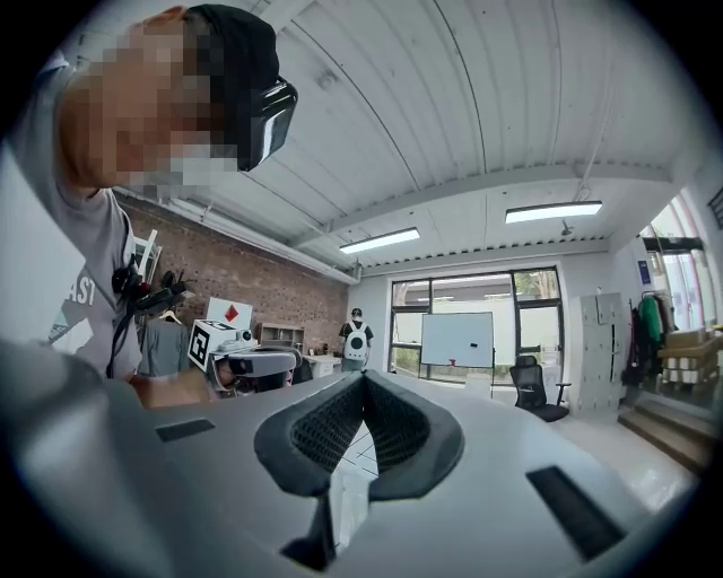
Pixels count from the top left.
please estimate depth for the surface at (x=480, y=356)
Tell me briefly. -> About 2.71 meters from the camera.
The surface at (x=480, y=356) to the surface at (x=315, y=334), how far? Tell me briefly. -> Somewhere around 3.50 meters.
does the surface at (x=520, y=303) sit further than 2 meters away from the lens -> Yes.
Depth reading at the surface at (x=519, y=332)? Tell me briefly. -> Close to 2.58 meters.
